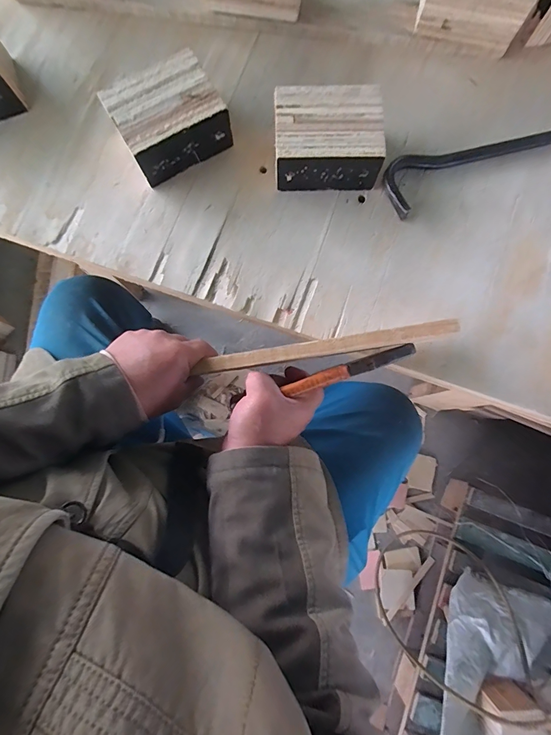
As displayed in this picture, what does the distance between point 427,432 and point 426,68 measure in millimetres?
849

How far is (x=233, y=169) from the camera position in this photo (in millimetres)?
473

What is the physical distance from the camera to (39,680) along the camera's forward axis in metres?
0.146

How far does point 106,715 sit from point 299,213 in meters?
0.466

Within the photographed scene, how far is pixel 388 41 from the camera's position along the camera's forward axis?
1.619ft

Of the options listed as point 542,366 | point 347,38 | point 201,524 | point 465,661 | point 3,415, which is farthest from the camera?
point 465,661

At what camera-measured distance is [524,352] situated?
1.398 feet

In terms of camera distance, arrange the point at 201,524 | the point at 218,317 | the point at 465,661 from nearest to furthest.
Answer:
the point at 201,524 → the point at 465,661 → the point at 218,317

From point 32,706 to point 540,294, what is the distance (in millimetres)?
552

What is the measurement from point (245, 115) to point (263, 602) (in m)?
0.559

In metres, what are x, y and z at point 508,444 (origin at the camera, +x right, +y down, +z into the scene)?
(0.654, 0.216, 1.021)

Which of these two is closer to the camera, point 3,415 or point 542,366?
point 3,415

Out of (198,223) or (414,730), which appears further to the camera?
(414,730)

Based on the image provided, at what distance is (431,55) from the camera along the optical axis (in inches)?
19.49

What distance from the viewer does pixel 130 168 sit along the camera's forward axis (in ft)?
1.553

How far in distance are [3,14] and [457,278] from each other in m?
0.759

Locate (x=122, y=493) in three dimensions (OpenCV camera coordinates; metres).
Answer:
(-0.132, 0.109, 0.314)

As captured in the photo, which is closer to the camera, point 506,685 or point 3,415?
point 3,415

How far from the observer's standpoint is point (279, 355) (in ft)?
1.227

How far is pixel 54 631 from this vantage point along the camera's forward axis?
155mm

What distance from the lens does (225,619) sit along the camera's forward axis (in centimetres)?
18.6

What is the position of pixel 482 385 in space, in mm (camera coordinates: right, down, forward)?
(241, 21, 423)

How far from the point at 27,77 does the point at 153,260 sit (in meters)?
0.349
